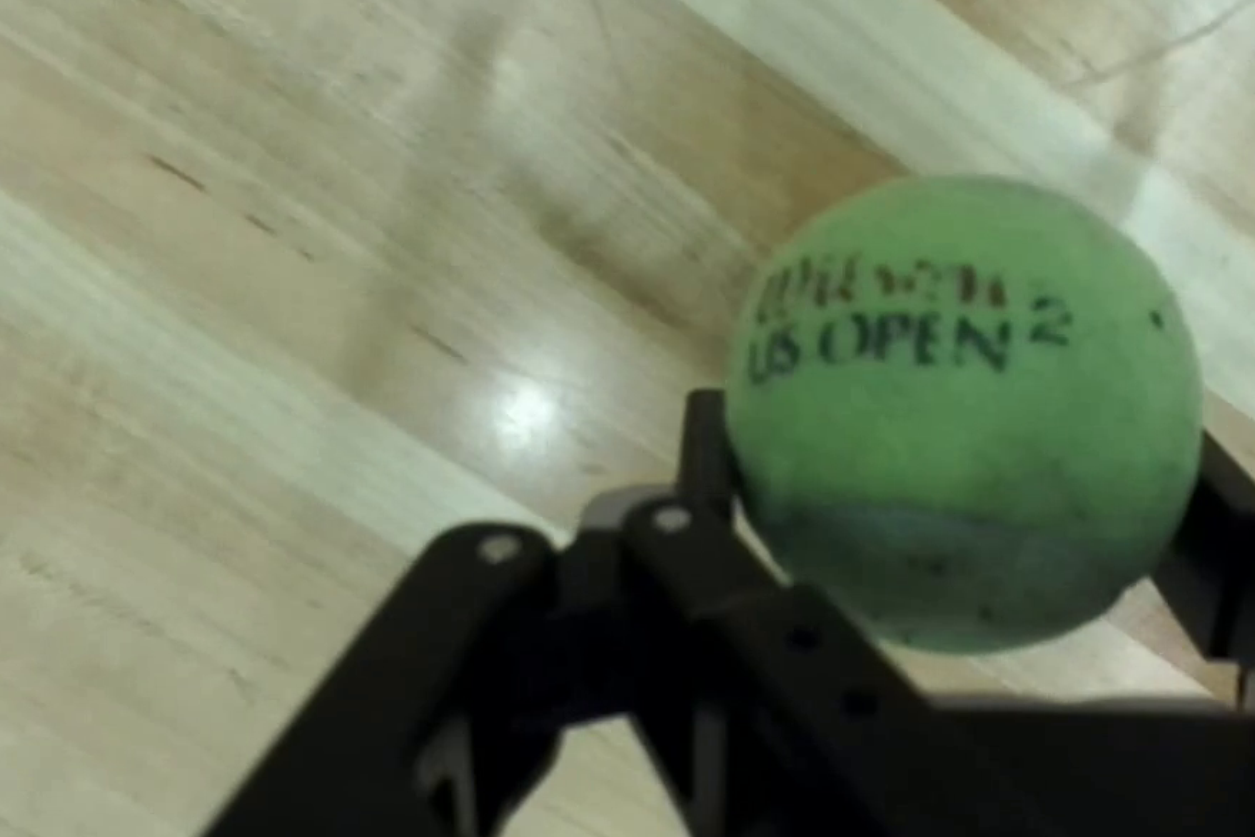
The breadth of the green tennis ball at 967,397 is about 0.059 metres.
